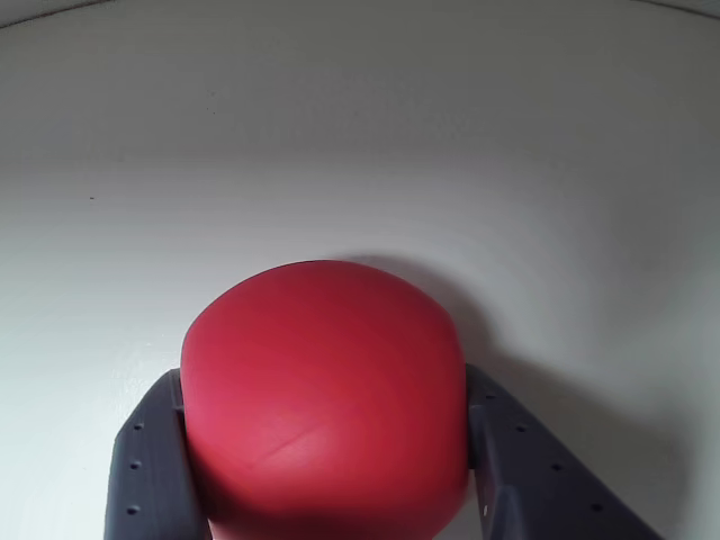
Operator: Quick one: depth of pixel (628, 38)?
[A] 94 mm
[B] 178 mm
Robot: B
Operator: What's the depth to pixel (17, 302)?
[A] 65 mm
[B] 150 mm
[C] 99 mm
Robot: B
Operator: How far back from the lens is pixel (297, 173)?
[A] 758 mm
[B] 271 mm
[C] 162 mm
[D] 453 mm
Robot: C
Operator: Straight-line distance, pixel (529, 51) to pixel (297, 173)?
[A] 79 mm
[B] 43 mm
Robot: A
